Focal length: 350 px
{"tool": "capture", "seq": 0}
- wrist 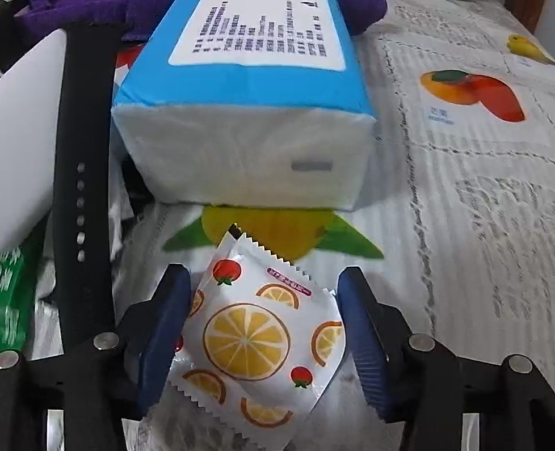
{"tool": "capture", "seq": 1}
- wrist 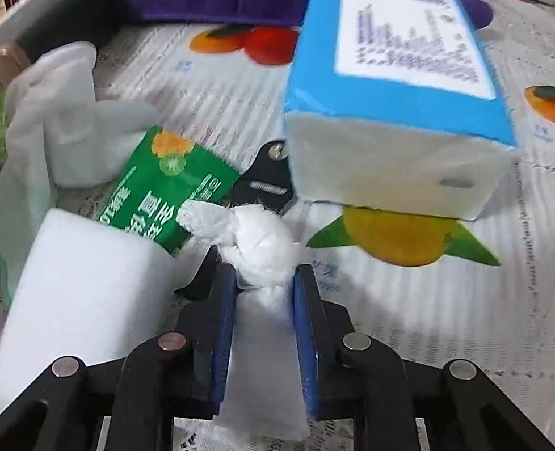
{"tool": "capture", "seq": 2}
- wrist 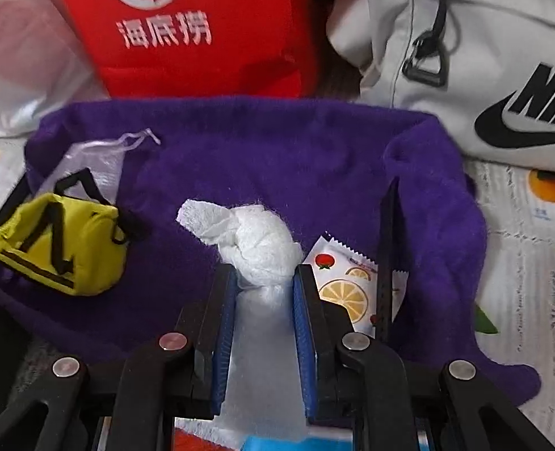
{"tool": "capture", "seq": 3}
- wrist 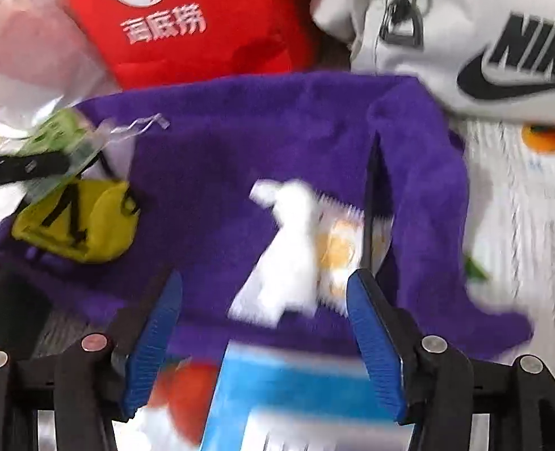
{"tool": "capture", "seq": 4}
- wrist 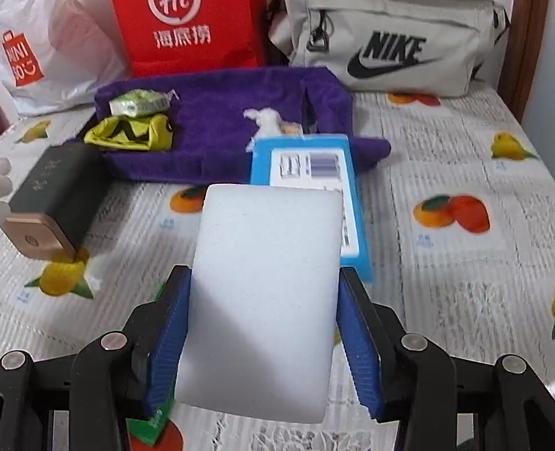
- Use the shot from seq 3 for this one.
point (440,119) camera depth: 202 mm
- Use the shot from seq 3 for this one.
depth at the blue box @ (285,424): 113 mm
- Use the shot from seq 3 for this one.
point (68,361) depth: 66 mm
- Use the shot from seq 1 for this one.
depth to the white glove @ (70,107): 139 mm
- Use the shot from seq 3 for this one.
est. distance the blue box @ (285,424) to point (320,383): 20 mm
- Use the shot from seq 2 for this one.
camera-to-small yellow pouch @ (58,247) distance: 215 mm
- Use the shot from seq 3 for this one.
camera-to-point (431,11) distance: 190 mm
